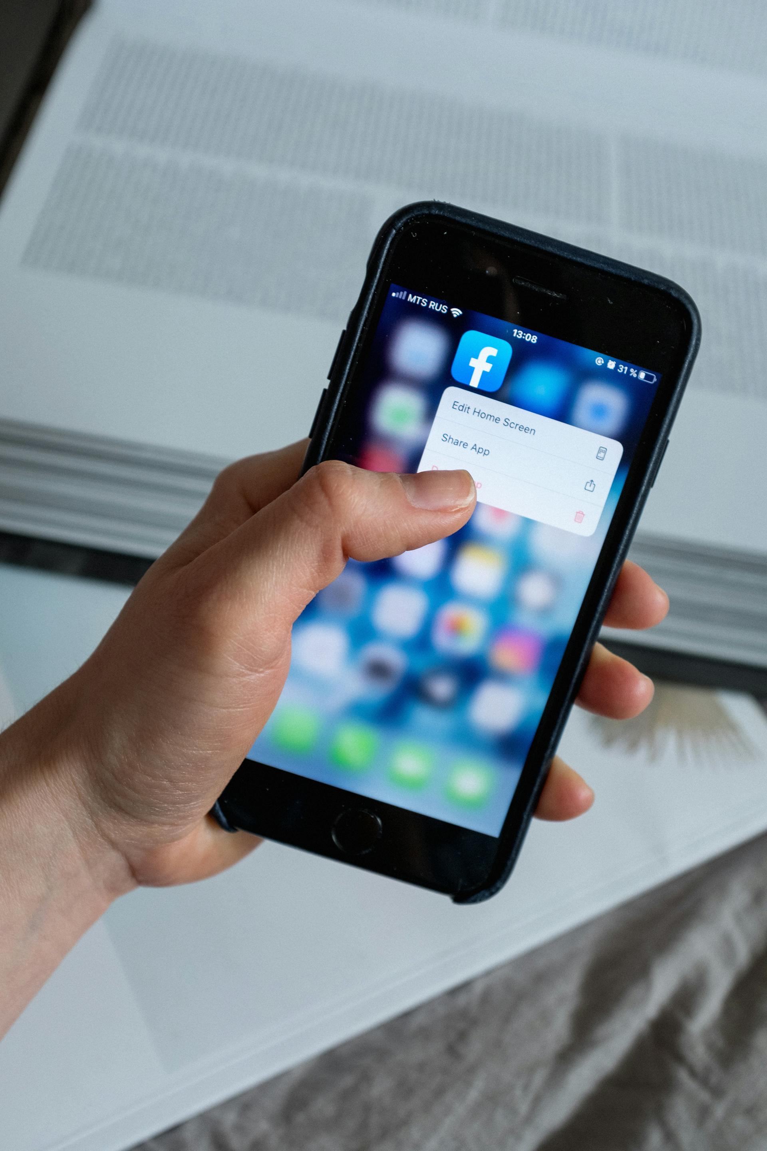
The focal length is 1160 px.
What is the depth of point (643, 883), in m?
0.279
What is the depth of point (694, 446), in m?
0.324
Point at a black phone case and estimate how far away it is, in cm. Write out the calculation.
Position in the image: (597, 615)
Edge pixels: (470, 212), (505, 879)
Size in the image = √((505 − 470)² + (879 − 212)²) = 668 px
Physical size ≈ 13.5 cm
Depth = focal length × physical size ÷ size in the image = 1160 × 13.5 ÷ 668 = 23.4 cm
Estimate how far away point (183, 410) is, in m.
0.318
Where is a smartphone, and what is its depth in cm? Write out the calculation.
Position in the image: (490, 594)
Edge pixels: (375, 870), (553, 243)
Size in the image = √((553 − 375)² + (870 − 243)²) = 652 px
Physical size ≈ 13.6 cm
Depth = focal length × physical size ÷ size in the image = 1160 × 13.6 ÷ 652 = 24.2 cm
